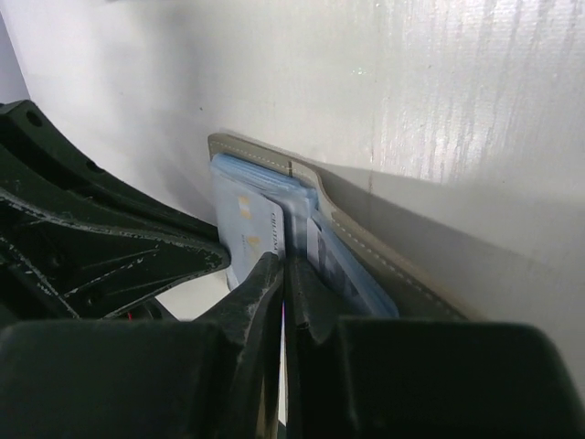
Point (x=104, y=113) has a depth from the camera of 300 mm.
Point (x=509, y=267) has a depth from the camera of 100 mm.
The distance from the camera to point (x=186, y=295) exceeds that to point (x=169, y=399) by 272 mm.
